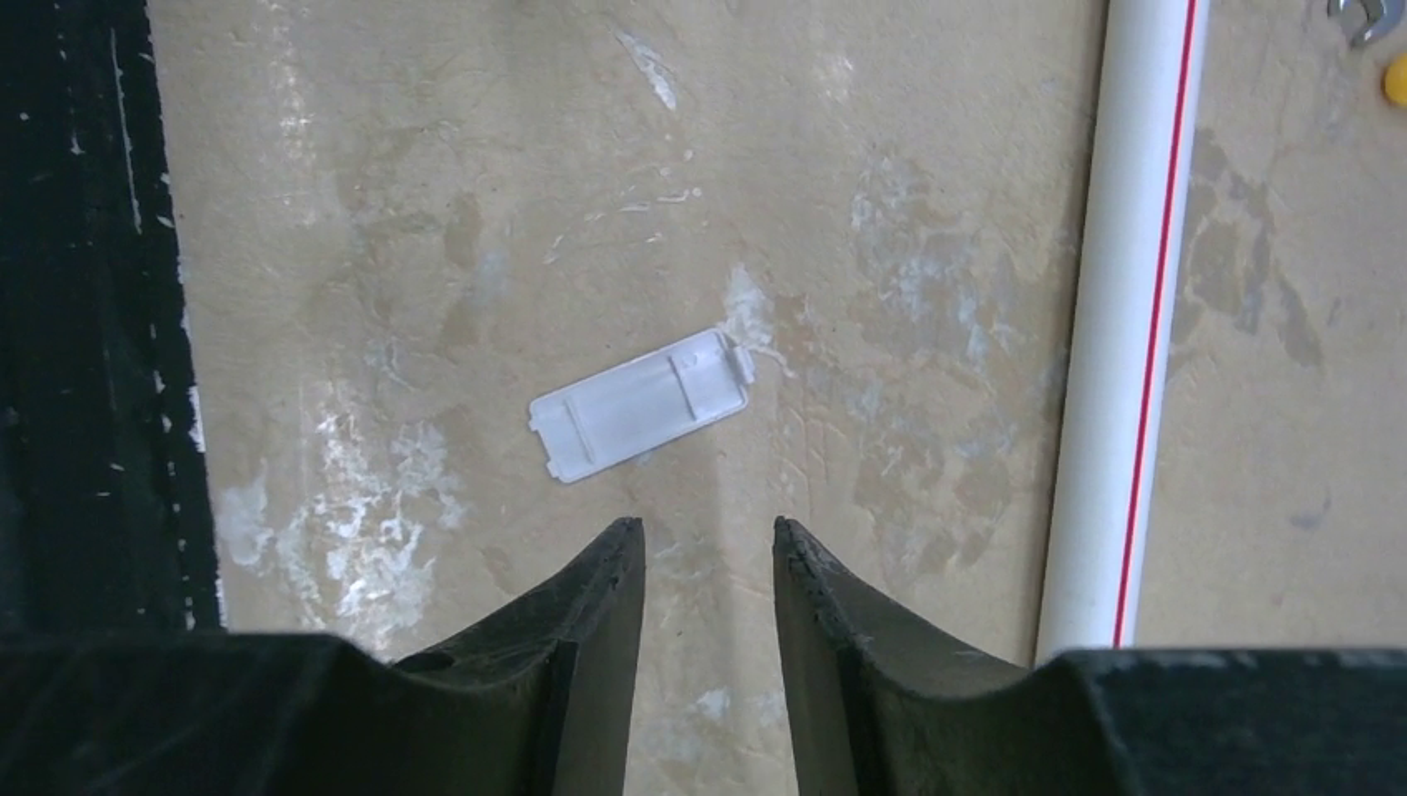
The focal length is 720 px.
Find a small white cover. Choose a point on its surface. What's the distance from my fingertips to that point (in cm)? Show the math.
Where the fingertips would meet: pixel (707, 535), depth ≈ 14.8 cm
Small white cover: pixel (608, 418), depth ≈ 19.2 cm
Forward = object depth - fingertip depth = 19.2 - 14.8 = 4.4 cm
Right of the fingertips ≈ -2.7 cm
Down from the fingertips ≈ -2.3 cm
Distance = sqrt(forward^2 + right^2 + down^2) = sqrt(4.4^2 + (-2.7)^2 + (-2.3)^2) = 5.7 cm
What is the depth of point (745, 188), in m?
0.197
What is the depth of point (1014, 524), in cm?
22.0
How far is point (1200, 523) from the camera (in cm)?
23.4
